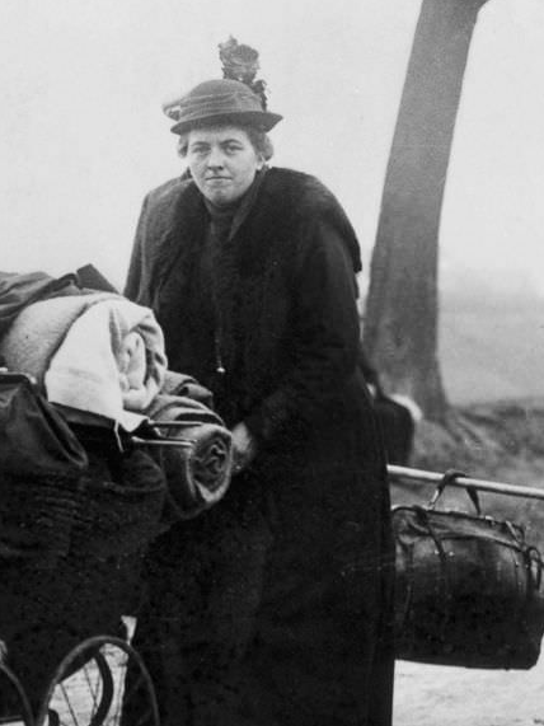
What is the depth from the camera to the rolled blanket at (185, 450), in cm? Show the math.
Edges: (171, 395), (192, 518)
Physical span across the view ≈ 34.7 cm
Span in pixels = sqrt((192 - 171)^2 + (518 - 395)^2) = 125 px
Focal length ≈ 1590 px
Distance = focal length * physical span / span in pixels = 1590 * 34.7 / 125 = 441.4 cm
